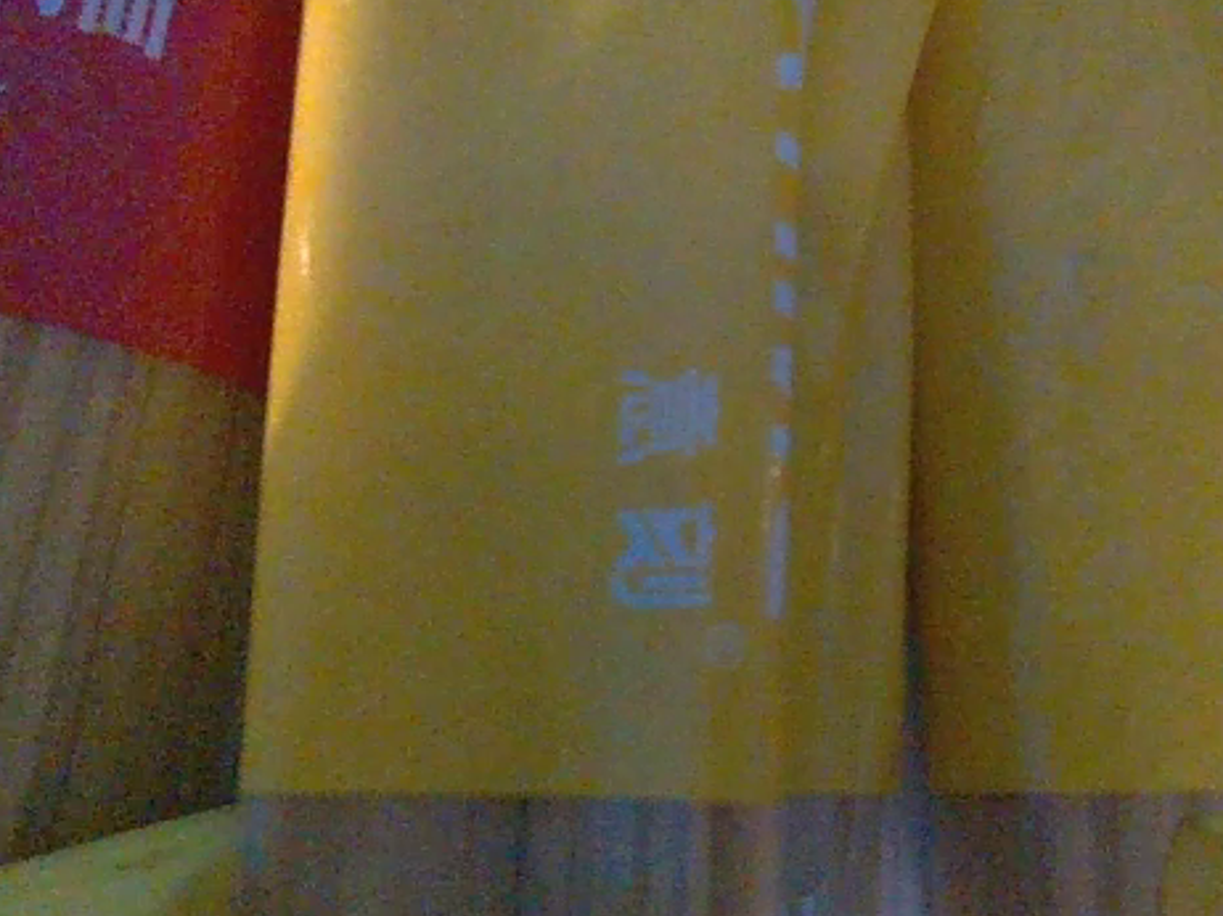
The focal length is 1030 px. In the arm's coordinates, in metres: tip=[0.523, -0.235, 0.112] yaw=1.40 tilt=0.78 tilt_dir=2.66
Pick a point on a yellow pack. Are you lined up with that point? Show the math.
Yellow pack: at (1203, 544)
Where the gripper would land, going straight down: (731, 869)
Error right in the image ≈ 0.056 m
Error up in the image ≈ 0.034 m
Image right, in the arm's axes = (cos(yaw), sin(yaw)) = (cos(1.40), sin(1.40)) = (0.170, 0.985)
Image up, in the arm's axes = (-sin(yaw), cos(yaw)) = (-0.985, 0.170)
Move = error right × image right + error up × image up = 0.056 × (0.170, 0.985) + 0.034 × (-0.985, 0.170) = (-0.024, 0.061) m
Goal = tip + move = (0.523, -0.235) + (-0.024, 0.061) = (0.499, -0.174) m
Distance to move = √((-0.024)² + 0.061²) = 0.066 m
Lined up (within 0.02 m)? 0.066 ≥ 0.02, so no
